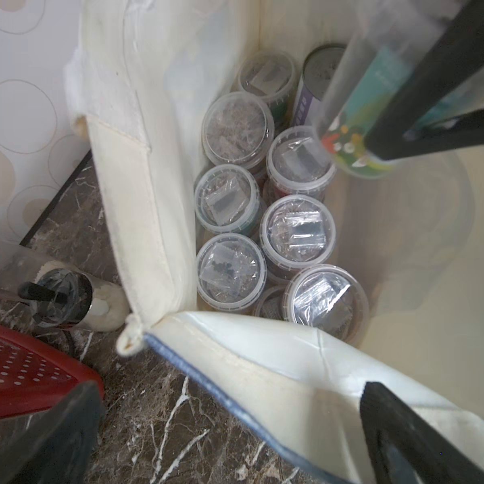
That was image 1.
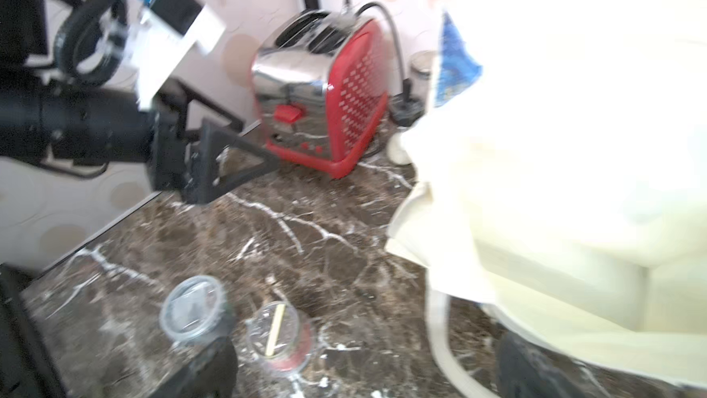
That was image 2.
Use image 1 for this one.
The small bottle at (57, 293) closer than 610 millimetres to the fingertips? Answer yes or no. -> Yes
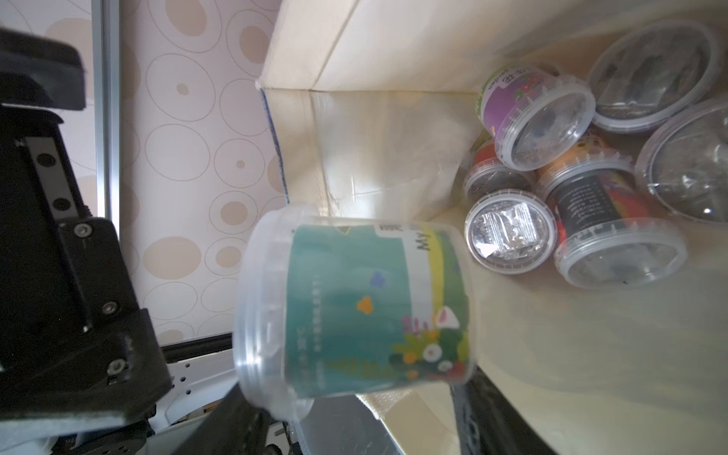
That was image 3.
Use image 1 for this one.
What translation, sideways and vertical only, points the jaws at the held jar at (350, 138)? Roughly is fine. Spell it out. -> Right fifty-four millimetres; up seventy-one millimetres
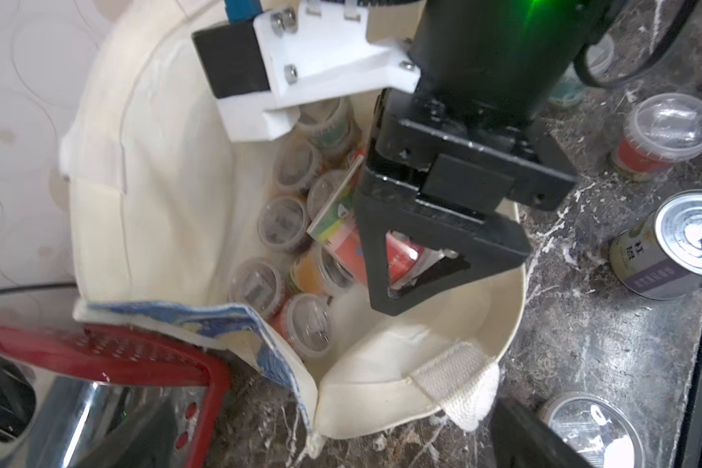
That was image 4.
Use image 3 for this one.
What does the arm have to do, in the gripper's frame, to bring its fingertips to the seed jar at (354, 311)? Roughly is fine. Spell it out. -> Left three millimetres; up thirty-nine millimetres; back twelve millimetres
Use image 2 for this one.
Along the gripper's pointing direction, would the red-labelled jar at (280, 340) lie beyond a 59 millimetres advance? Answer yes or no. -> Yes
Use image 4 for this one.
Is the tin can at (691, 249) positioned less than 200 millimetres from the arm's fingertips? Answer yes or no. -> No
